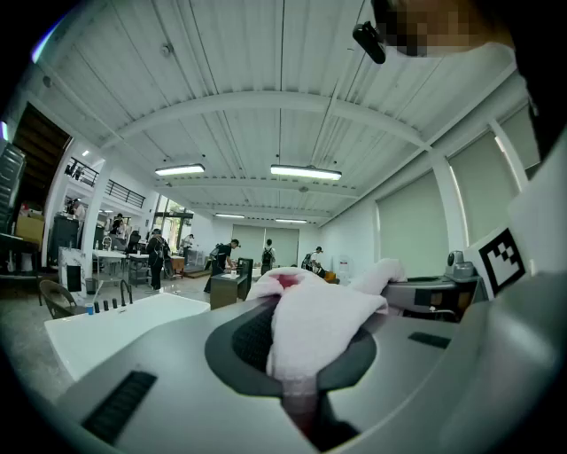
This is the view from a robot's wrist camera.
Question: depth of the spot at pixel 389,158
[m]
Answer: 1.819 m.

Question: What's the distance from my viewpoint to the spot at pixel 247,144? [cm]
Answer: It's about 192.5 cm away.

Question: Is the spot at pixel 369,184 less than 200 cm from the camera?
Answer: No.

